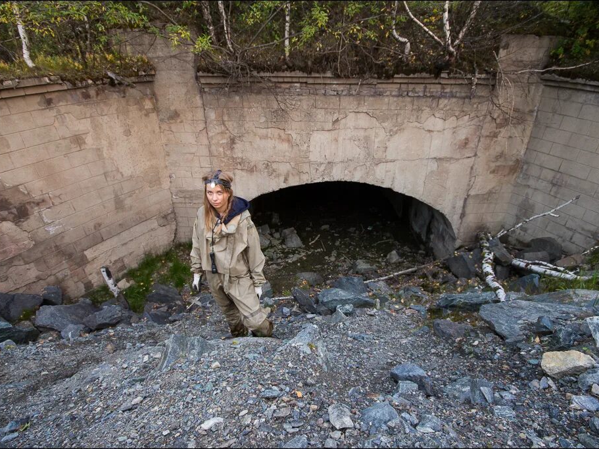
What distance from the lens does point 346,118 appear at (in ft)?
17.3

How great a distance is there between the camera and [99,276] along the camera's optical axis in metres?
5.36

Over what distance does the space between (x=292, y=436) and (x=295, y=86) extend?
4.57 m

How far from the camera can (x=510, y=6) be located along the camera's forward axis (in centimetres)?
509

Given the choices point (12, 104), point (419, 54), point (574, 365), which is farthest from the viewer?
point (419, 54)

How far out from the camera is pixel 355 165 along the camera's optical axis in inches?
223

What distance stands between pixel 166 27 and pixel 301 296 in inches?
172

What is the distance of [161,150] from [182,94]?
1.04 m

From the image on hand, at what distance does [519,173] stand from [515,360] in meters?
4.12

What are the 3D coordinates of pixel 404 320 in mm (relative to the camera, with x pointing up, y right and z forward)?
(-1123, 1225, 3924)

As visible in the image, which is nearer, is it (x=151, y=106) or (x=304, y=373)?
(x=304, y=373)

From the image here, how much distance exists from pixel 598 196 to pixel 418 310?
332 centimetres

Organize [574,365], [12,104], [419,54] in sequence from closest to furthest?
[574,365]
[12,104]
[419,54]

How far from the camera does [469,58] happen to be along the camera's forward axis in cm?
499

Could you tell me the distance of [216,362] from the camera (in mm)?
2877

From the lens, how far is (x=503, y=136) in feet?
18.1

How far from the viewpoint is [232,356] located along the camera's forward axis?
9.65 ft

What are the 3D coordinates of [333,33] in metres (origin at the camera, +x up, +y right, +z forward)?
(2.79, 0.50, 4.94)

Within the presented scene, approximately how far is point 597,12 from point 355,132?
3.63 metres

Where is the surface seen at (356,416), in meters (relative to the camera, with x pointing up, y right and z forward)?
(-1.32, 0.39, 2.31)

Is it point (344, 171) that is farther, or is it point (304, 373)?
point (344, 171)

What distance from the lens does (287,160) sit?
572cm
